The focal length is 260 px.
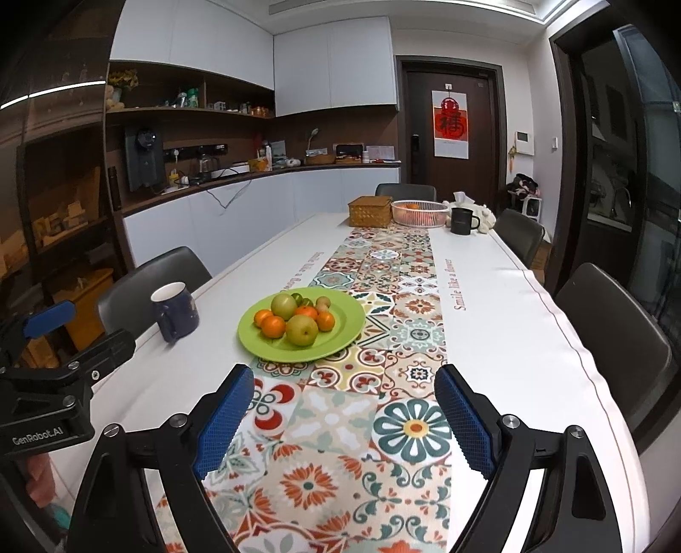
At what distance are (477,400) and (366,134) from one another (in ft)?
7.75

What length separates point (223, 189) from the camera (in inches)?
49.82

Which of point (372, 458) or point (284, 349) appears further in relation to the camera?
point (284, 349)

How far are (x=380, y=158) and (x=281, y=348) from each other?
2.09 metres

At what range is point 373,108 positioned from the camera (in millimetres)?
1748

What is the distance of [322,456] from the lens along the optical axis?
0.24m

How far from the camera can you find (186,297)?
1.396 feet

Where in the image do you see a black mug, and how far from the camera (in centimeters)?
[463, 220], 88.6 centimeters

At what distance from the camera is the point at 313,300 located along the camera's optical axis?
50.4 cm

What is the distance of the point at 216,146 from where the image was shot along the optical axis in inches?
61.83

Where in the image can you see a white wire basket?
(419, 212)

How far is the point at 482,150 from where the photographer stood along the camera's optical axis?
75.71 inches

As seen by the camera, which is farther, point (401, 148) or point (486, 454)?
point (401, 148)

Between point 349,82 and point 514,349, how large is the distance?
210.2cm

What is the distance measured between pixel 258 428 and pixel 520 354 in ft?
1.30

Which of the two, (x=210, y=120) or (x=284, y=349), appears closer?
(x=284, y=349)

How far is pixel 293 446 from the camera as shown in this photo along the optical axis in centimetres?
24.9

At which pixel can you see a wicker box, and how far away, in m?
(369, 211), 0.991 m

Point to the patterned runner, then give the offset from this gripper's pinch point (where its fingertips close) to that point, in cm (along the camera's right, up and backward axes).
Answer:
[340, 429], offset (-0.5, -11.8, -14.0)

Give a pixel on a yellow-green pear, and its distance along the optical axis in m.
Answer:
(302,329), 0.378 m

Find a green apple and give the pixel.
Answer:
(284,306)

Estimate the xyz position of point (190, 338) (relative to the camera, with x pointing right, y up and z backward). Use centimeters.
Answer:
(-28.9, -8.6, -42.5)

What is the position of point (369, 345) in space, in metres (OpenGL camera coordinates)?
(0.038, -0.081, -0.400)
